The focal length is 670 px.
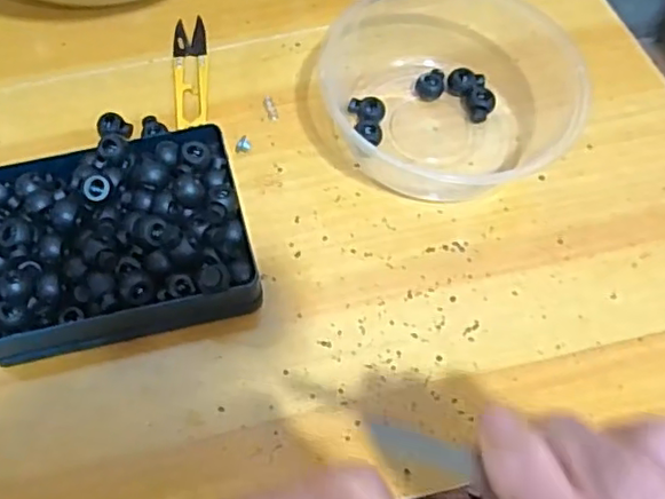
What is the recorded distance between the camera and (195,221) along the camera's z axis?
0.345 m

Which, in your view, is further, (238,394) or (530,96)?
(530,96)

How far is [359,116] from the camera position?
0.419 metres

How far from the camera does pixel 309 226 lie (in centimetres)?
39.1

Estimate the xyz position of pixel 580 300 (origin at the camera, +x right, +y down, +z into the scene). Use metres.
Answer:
(0.128, 0.025, 0.386)

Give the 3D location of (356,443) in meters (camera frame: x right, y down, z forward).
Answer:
(0.009, 0.092, 0.342)

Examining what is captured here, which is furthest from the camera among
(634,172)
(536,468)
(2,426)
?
(634,172)

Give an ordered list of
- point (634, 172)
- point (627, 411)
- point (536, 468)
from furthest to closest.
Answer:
point (634, 172), point (627, 411), point (536, 468)

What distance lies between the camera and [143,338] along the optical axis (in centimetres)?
35.5

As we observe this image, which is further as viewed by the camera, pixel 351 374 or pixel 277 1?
pixel 277 1

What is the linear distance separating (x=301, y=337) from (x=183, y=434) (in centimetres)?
7.8

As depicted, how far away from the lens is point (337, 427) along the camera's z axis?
345 mm

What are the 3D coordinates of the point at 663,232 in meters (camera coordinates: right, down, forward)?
(0.180, -0.012, 0.409)

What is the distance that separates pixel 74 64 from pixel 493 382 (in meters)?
0.328

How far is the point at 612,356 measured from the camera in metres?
0.375

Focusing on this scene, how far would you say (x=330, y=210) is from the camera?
1.305 ft

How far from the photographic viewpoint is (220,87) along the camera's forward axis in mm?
427

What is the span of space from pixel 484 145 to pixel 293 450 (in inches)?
8.45

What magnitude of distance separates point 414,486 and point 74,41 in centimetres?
35.3

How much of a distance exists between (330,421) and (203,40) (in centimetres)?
26.5

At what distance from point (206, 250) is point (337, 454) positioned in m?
0.117

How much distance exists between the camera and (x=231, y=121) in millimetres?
416

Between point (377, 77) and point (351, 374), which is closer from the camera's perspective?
point (351, 374)
